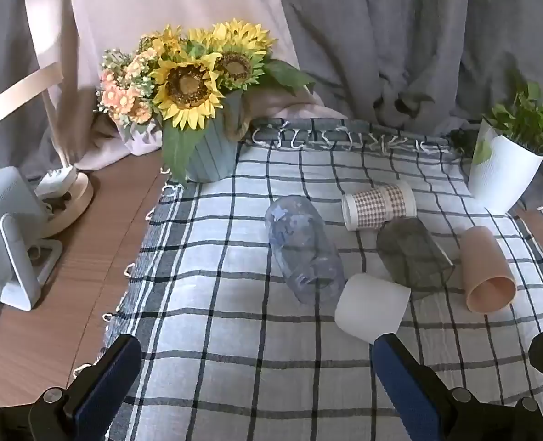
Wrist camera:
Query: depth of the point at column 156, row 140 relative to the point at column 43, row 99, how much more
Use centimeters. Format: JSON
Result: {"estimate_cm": 19.9}
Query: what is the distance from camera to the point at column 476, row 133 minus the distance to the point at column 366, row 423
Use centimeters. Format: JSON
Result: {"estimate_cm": 30.0}
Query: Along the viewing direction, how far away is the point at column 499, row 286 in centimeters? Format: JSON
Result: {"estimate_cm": 28.0}
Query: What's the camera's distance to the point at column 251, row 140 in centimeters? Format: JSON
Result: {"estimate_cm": 57.0}
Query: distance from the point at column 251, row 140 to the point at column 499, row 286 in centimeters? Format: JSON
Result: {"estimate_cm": 51.4}
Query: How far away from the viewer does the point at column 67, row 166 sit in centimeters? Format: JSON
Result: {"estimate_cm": 52.2}
